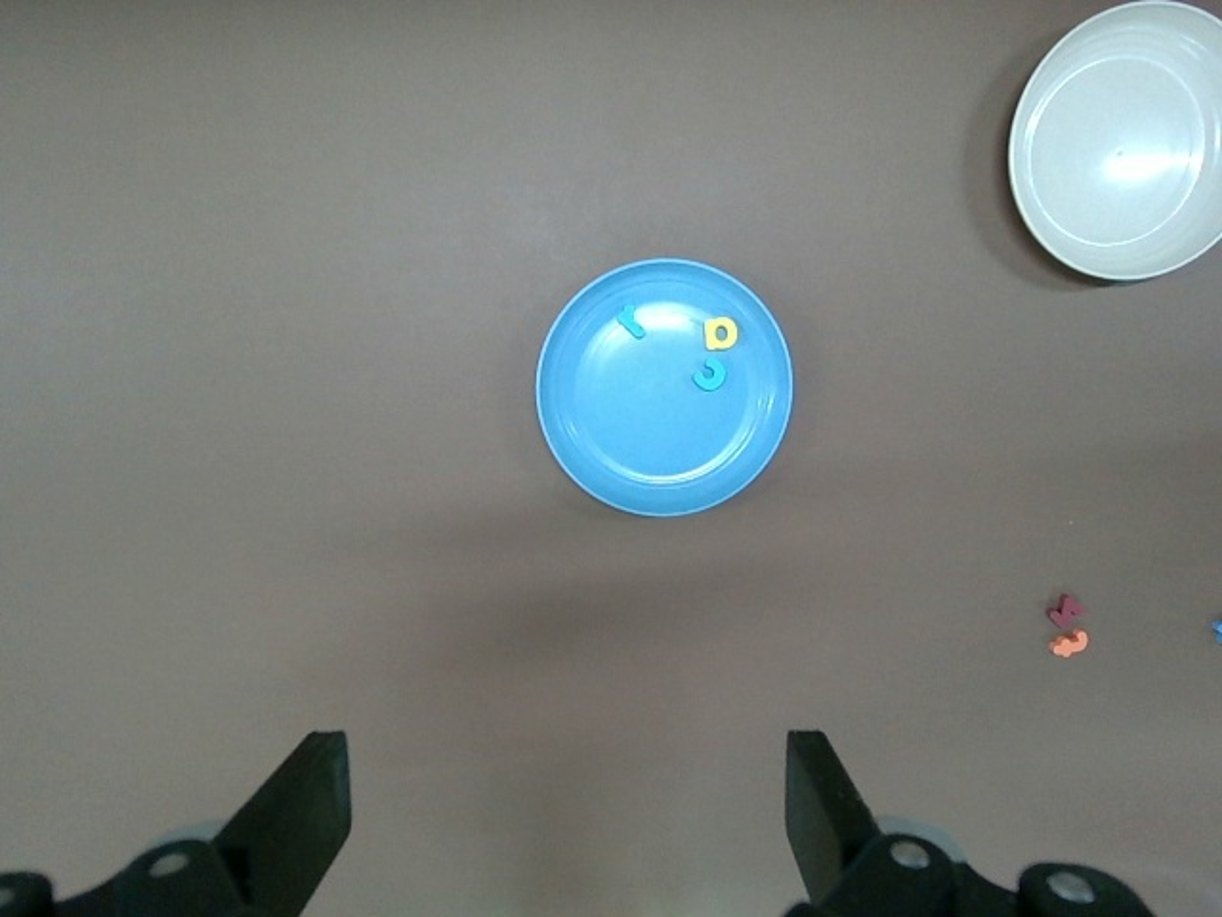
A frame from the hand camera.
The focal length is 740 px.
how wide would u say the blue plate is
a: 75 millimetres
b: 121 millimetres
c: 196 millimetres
c

